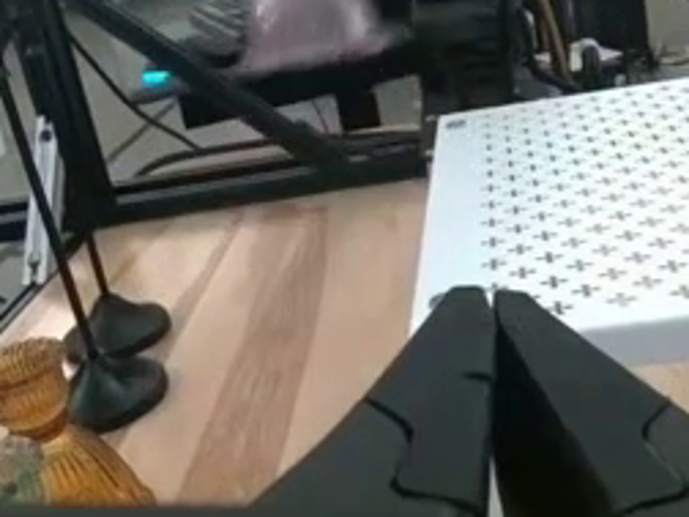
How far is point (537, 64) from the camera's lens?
0.768 meters

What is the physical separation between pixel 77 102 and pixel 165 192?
111 mm

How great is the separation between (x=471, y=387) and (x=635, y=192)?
22.9cm

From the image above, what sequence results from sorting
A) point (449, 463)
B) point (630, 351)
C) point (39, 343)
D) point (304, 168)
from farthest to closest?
point (304, 168) > point (39, 343) > point (630, 351) > point (449, 463)

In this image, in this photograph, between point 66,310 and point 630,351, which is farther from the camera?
point 66,310

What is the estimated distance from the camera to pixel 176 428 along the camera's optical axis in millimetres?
490

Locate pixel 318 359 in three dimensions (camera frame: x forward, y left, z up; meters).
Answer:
(0.521, 0.014, -0.057)

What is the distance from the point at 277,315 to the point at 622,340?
384 millimetres

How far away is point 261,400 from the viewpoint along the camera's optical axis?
0.494 metres

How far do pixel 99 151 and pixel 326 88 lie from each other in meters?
0.373

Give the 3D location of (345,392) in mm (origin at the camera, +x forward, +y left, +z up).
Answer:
(484, -2, -71)

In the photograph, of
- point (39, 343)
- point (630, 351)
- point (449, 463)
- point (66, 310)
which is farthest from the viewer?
point (66, 310)

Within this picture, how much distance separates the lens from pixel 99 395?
20.71 inches

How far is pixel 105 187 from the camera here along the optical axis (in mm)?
820

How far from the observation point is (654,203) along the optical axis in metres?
0.278

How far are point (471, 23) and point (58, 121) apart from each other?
0.366 m

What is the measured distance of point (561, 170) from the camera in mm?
321

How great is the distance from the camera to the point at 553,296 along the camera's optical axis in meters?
0.235

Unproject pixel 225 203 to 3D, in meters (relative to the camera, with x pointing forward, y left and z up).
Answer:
(0.809, 0.105, 0.051)

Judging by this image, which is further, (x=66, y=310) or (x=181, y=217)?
(x=181, y=217)

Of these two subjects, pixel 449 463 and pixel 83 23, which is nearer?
pixel 449 463

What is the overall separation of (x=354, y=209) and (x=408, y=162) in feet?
0.250

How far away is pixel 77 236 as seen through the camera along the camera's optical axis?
2.636 feet
